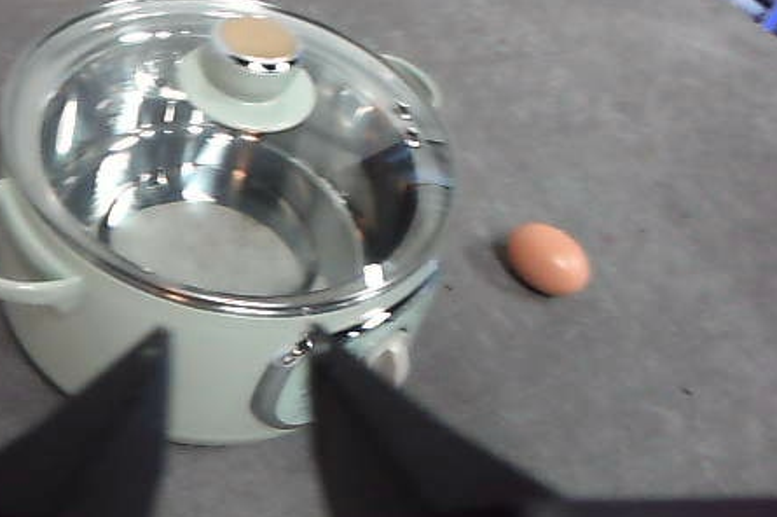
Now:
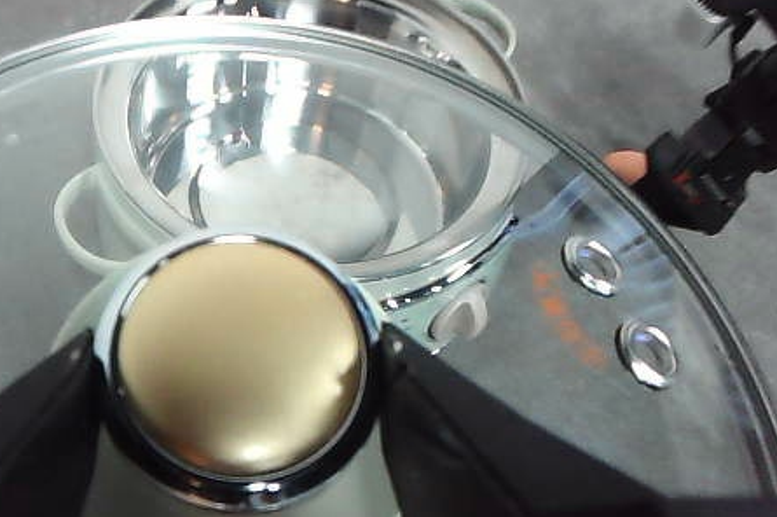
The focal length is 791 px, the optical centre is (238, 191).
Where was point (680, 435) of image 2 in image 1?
hidden
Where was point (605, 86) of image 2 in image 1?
[514, 166]
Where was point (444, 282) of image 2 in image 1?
[361, 328]
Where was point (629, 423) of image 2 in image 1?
hidden
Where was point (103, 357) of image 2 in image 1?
moved
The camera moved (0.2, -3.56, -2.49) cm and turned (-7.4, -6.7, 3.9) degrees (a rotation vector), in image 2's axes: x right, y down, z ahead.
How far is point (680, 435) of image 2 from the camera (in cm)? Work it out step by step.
In image 1: hidden, so can't triangulate
Depth by eye ≈ 44.9 cm
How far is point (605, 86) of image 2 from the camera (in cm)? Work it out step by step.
In image 1: (514, 166)
Lens distortion: small
With the camera's turn undone = (514, 166) rotated by (7.4, 6.7, -3.9) degrees = (622, 35)
Disparity in y = 35 - 86 = -51 px
Pixels from centre = 35 - 191 = -156 px
Depth = (focal length · move down - pixels from centre · move ahead) / disparity = (791 · (-3.56) - (-156) · (-2.49)) / (-51) = (-2815.96 - 388.44) / (-51) = -3204.4 / (-51) = 62.8 cm
